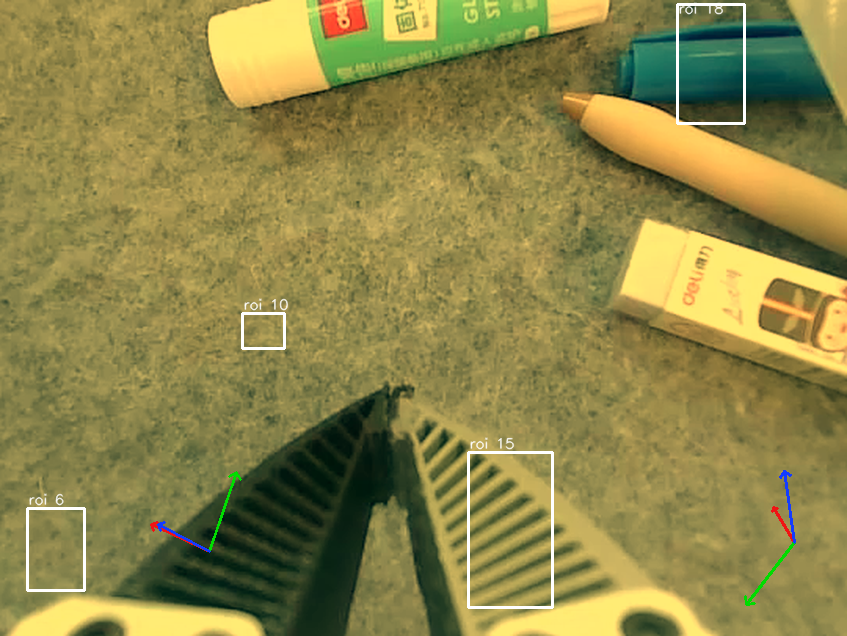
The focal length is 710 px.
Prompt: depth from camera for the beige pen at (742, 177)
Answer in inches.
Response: 5.6 inches.

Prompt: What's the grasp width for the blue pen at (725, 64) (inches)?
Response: 0.6 inches.

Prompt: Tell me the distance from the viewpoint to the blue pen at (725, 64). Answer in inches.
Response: 5.8 inches.

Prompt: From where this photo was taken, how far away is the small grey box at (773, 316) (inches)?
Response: 5.2 inches.

